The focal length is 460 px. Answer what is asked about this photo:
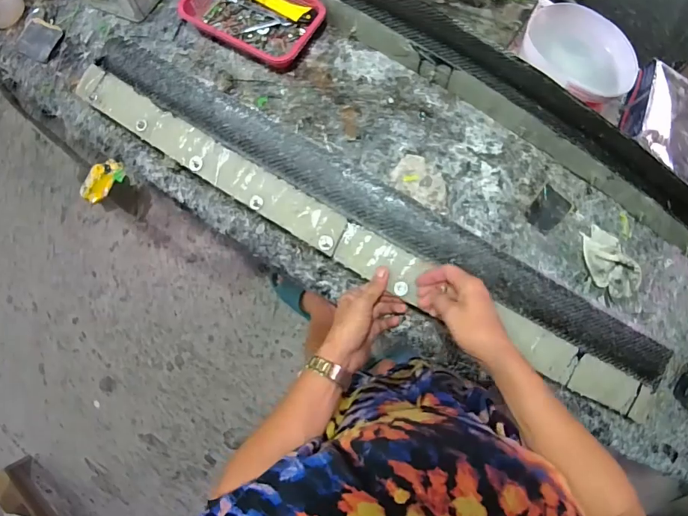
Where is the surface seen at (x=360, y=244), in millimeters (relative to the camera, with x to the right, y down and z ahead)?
(21, -17, 587)

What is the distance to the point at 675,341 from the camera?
0.615 meters

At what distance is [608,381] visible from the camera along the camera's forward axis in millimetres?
557

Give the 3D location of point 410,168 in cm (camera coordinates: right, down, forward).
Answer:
(9.1, -12.1, 61.3)

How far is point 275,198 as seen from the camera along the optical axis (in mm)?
595

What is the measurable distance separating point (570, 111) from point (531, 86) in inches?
2.61

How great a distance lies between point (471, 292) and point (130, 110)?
1.773 feet

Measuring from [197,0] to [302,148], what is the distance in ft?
1.150

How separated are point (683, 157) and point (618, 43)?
213 millimetres

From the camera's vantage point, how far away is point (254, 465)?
42.3cm

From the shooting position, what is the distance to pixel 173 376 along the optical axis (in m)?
1.433

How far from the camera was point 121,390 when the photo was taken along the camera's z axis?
1425mm

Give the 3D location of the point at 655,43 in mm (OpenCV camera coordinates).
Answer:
(998, -671, 1098)

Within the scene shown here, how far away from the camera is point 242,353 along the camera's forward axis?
143.1 centimetres

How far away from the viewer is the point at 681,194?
20.96 inches

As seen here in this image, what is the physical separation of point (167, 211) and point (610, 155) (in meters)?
1.351

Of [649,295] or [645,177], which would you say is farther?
[649,295]

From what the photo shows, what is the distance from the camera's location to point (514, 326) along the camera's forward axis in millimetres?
579

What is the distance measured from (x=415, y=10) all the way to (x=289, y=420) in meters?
0.547
